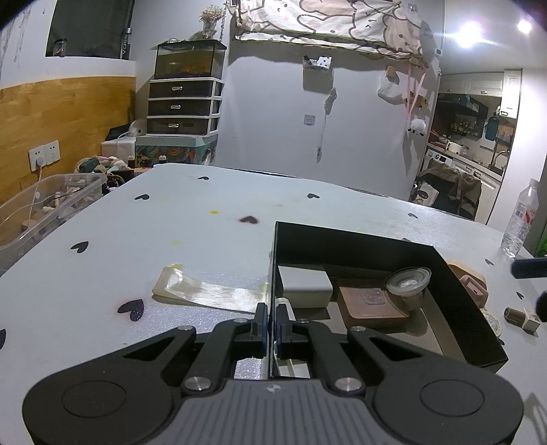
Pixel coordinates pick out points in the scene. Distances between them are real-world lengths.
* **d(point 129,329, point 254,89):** 1.281 m
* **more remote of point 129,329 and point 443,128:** point 443,128
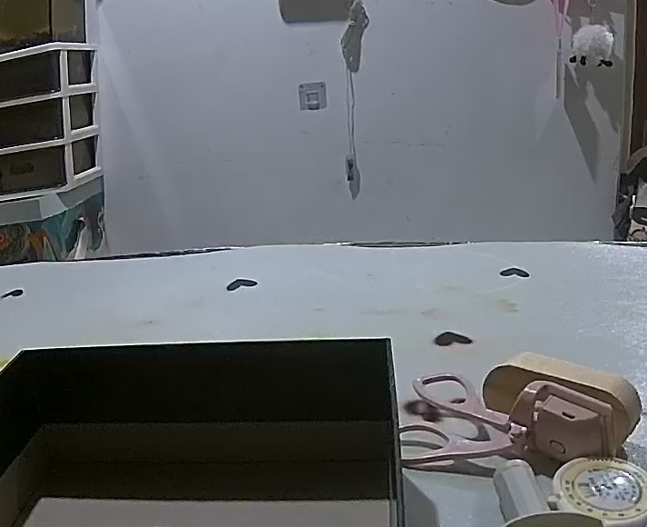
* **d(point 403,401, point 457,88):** 1.080 m
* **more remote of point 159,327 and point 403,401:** point 159,327
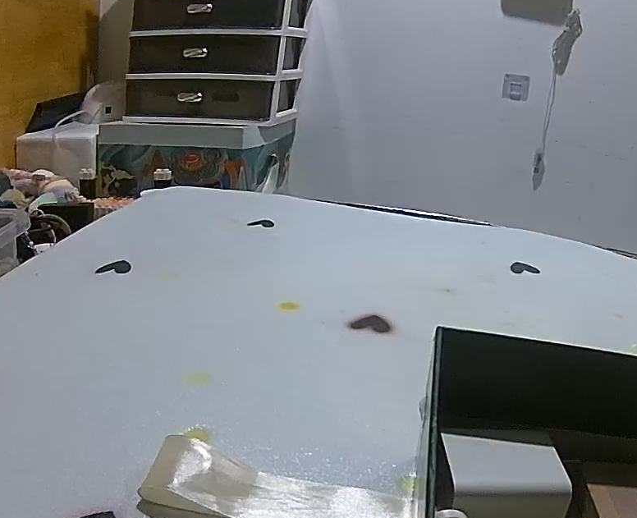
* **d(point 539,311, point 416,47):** 0.973 m
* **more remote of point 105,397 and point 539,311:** point 539,311
